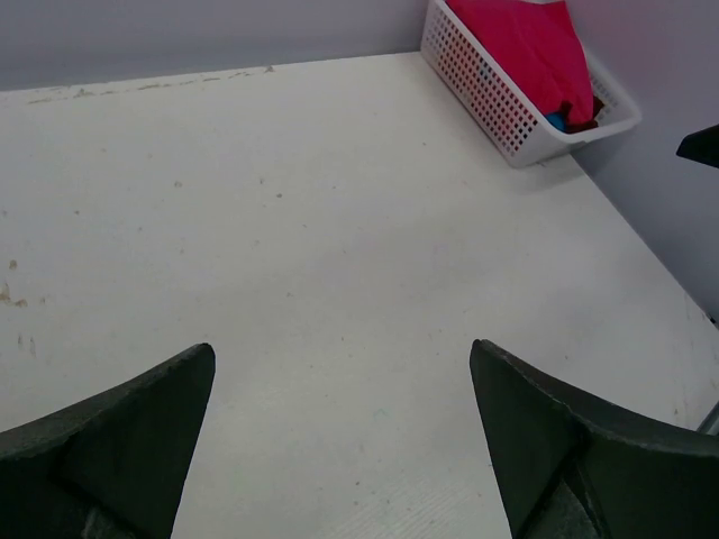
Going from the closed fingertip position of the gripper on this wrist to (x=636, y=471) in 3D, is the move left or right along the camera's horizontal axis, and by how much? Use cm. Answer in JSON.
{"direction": "right", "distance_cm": 4.6}

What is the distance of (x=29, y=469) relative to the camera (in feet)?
0.21

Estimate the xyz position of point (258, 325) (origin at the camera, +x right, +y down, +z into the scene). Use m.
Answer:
(-0.103, 0.050, 0.420)

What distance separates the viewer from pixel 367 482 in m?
0.39

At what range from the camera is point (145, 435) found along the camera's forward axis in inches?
3.89

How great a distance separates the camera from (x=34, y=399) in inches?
13.01

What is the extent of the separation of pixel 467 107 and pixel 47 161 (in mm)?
573

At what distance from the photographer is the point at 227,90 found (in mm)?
553

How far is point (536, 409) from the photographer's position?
9.4cm

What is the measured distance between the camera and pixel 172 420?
0.11m

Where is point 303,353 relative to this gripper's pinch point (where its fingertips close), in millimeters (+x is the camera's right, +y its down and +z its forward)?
(-52, 53, 274)

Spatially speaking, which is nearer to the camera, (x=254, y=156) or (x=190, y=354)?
(x=190, y=354)

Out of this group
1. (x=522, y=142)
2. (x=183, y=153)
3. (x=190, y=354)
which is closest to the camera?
(x=190, y=354)

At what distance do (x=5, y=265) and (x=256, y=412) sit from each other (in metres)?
0.25

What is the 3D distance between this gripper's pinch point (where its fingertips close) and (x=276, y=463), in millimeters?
266

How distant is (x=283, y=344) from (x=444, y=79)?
533 millimetres

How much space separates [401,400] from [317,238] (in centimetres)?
19.6

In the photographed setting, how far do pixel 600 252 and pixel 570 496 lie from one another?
25.95 inches

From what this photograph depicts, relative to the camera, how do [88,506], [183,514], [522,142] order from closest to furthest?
[88,506], [183,514], [522,142]

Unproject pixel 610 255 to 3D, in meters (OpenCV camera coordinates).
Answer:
(0.370, -0.027, 0.660)

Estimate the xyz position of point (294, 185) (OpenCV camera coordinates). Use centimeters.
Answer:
(-8.5, -10.3, 51.6)

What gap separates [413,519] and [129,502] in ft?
1.14

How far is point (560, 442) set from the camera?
0.273 feet

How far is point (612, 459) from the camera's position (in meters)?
0.07

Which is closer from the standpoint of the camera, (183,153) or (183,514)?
(183,514)

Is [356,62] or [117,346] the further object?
[356,62]

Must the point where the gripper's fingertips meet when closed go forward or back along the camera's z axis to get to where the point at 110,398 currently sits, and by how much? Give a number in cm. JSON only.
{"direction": "back", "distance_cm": 5.4}
